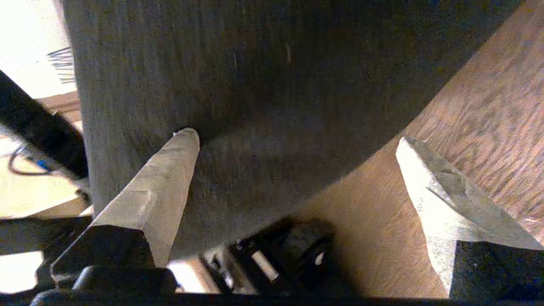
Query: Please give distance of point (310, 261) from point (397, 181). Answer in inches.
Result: 10.0 in
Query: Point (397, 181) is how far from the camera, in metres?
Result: 0.457 m
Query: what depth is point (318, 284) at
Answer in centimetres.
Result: 58.8 cm
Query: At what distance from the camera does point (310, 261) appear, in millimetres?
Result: 580 mm
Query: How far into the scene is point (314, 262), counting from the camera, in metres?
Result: 0.587 m
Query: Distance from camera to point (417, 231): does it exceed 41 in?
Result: no
